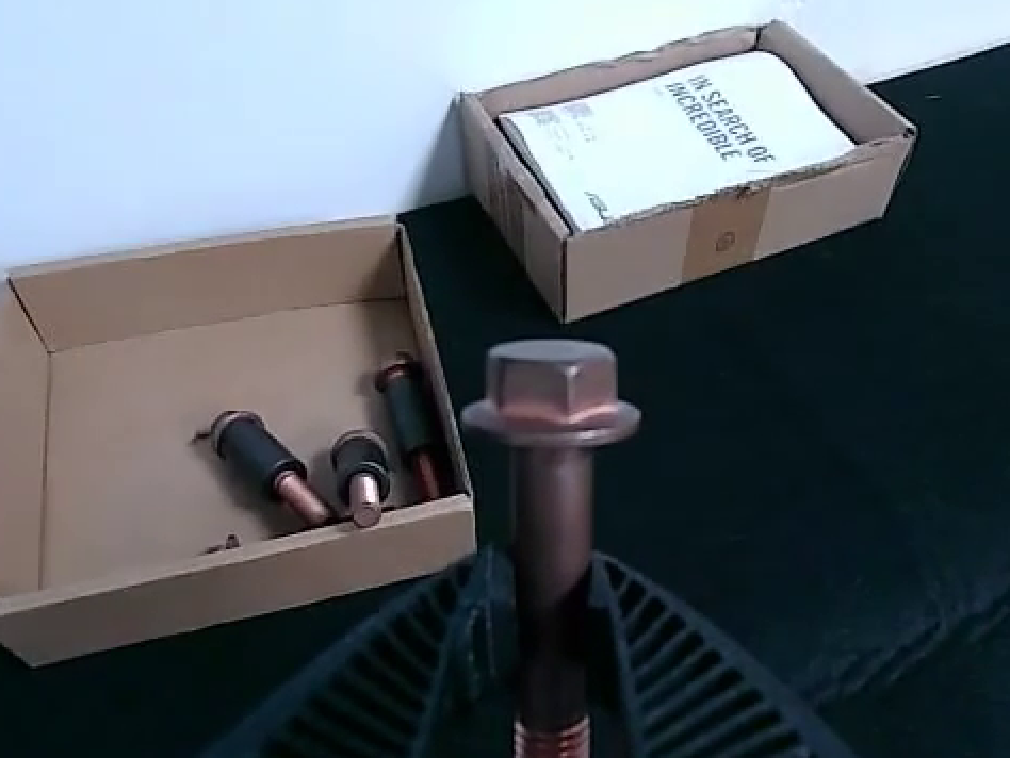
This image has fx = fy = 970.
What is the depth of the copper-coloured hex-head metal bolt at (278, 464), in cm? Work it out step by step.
Real size ≈ 1.7 cm
Edge pixels: (254, 487), (291, 452)
Size in pixels = √((291 − 254)² + (487 − 452)²) = 51 px
Depth = focal length × real size / size in pixels = 970 × 1.7 / 51 = 32.3 cm
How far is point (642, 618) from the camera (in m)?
0.108
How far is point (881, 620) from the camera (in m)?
0.338
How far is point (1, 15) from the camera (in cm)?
33.4
